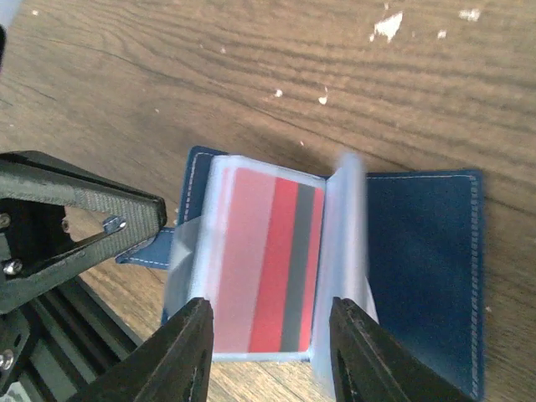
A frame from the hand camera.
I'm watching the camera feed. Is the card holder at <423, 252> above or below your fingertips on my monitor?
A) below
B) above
B)
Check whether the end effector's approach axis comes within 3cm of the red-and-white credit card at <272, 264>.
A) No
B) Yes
B)
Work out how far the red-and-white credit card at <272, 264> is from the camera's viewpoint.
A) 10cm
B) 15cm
B)
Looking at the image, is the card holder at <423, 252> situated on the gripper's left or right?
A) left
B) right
B)
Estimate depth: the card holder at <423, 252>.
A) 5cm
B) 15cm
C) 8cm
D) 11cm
B)
